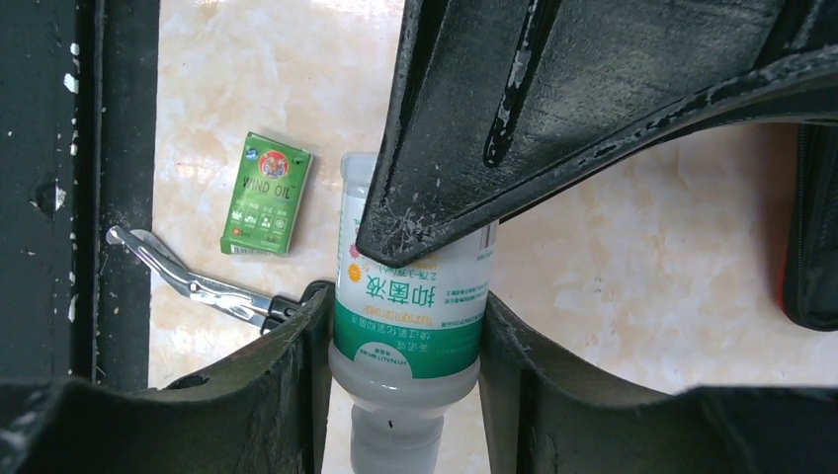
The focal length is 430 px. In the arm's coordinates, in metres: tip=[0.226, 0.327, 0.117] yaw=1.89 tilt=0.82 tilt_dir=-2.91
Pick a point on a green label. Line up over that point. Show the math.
Green label: pixel (410, 316)
Where the gripper would land: (407, 298)
Offset right in the picture: about -0.003 m
Offset up in the picture: about 0.004 m
Picture right, in the arm's axes = (cos(yaw), sin(yaw)) = (cos(1.89), sin(1.89)) = (-0.314, 0.949)
Picture up, in the arm's axes = (-sin(yaw), cos(yaw)) = (-0.949, -0.314)
Move = offset right * picture right + offset up * picture up = -0.003 * (-0.314, 0.949) + 0.004 * (-0.949, -0.314) = (-0.003, -0.004) m
Target = tip + move = (0.226, 0.327) + (-0.003, -0.004) = (0.223, 0.323) m
Length of the move = sqrt((-0.003)^2 + (-0.004)^2) = 0.005 m
Lined up already (within 0.02 m)? 0.005 < 0.02, so yes
